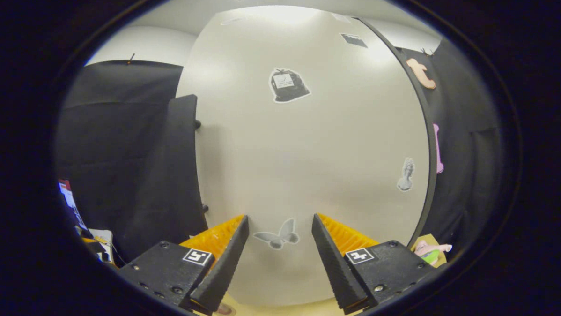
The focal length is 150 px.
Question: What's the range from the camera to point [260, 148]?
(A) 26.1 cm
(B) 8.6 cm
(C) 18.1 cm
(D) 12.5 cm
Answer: (C)

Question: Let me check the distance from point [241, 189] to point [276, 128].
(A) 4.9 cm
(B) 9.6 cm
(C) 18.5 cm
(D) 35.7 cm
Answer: (B)

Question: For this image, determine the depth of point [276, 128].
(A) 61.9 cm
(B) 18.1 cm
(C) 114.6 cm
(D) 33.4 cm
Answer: (B)

